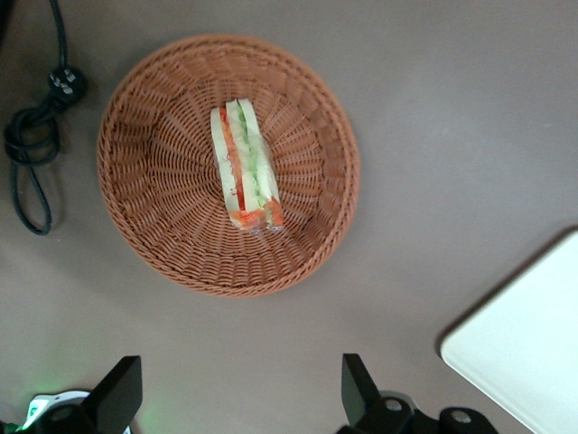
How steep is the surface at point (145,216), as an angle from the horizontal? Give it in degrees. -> 60
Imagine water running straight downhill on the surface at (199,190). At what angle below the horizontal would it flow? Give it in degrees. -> 4
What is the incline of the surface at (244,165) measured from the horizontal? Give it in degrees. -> 48
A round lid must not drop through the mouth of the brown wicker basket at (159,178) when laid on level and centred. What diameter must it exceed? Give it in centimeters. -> 27.3
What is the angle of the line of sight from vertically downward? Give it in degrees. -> 18
